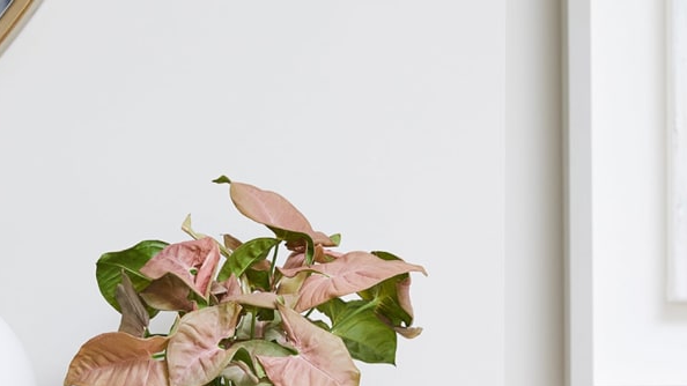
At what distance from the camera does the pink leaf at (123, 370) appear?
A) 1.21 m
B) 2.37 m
A)
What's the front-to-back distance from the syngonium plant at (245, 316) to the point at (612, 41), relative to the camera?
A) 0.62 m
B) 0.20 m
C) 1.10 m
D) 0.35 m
B)
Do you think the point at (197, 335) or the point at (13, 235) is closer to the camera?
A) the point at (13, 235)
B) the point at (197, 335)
B)
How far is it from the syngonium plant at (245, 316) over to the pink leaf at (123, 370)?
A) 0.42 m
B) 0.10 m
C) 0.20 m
B)
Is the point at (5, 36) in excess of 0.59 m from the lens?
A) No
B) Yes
B)
